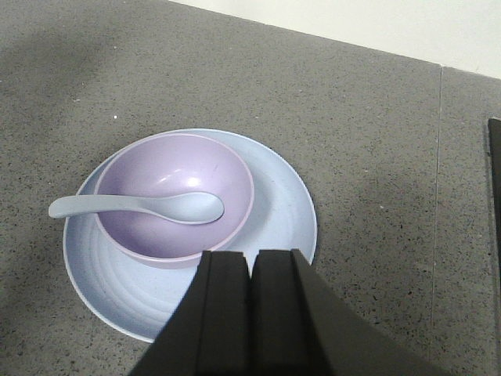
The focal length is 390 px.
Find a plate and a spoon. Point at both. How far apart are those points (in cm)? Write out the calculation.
Plate: pixel (135, 297), depth ≈ 32.3 cm
Spoon: pixel (193, 207), depth ≈ 37.5 cm
Difference in the image plane ≈ 8.1 cm
Depth difference = 37.5 - 32.3 = 5.2 cm
Distance = √(difference in the image plane² + depth difference²) = √(8.1² + 5.2²) = 9.6 cm
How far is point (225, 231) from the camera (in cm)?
36.4
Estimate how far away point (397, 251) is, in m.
0.376
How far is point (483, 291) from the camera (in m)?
0.357
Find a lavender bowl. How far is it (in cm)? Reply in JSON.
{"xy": [166, 164], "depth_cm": 38.1}
